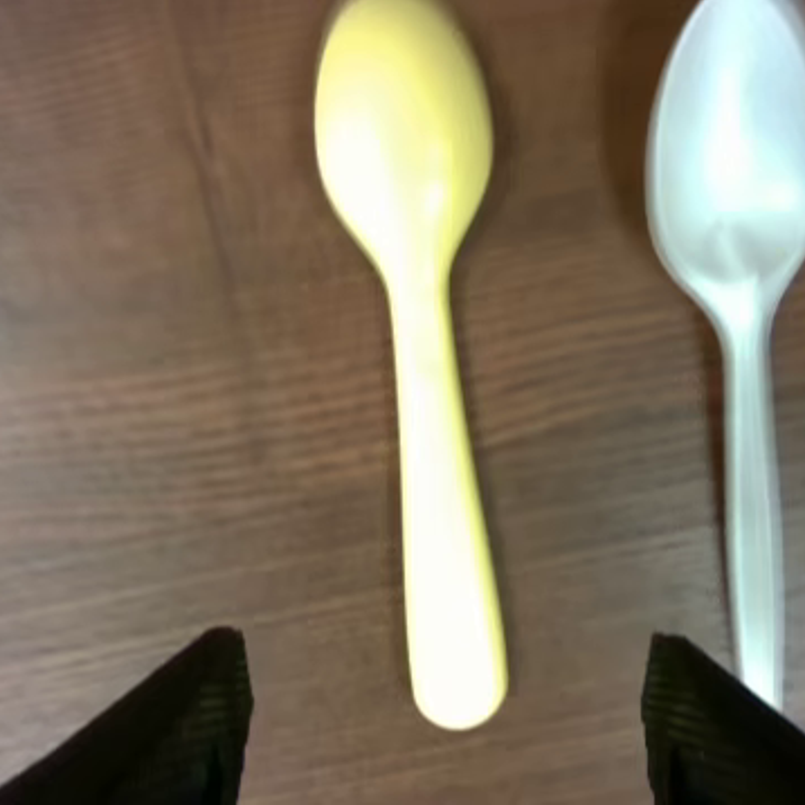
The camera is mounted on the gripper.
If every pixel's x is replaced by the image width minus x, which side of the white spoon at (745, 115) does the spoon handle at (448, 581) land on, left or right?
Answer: Right.
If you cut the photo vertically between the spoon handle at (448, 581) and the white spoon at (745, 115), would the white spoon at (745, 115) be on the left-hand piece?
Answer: No.
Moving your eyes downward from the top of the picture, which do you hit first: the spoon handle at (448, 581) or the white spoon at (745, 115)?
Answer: The white spoon.
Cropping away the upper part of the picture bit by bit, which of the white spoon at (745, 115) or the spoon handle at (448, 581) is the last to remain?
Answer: The spoon handle.
